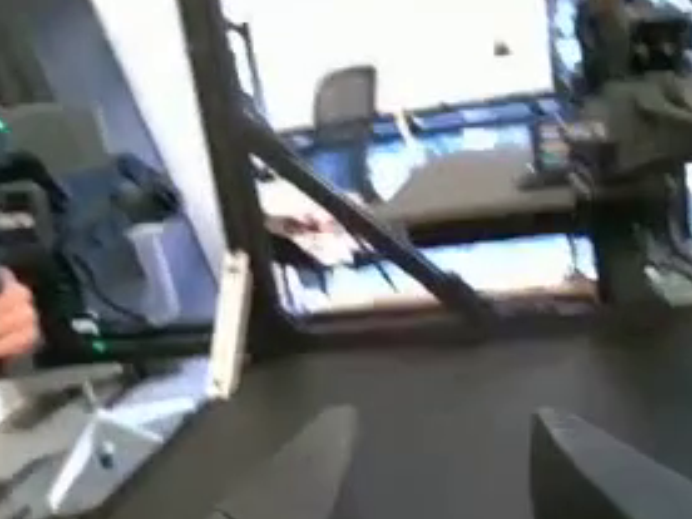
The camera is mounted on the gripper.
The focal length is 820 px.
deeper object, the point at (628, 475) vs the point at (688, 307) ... The point at (688, 307).
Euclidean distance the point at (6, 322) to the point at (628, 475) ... 687 mm.
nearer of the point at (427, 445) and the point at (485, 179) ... The point at (427, 445).
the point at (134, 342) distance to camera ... 957 mm.
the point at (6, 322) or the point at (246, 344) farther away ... The point at (246, 344).
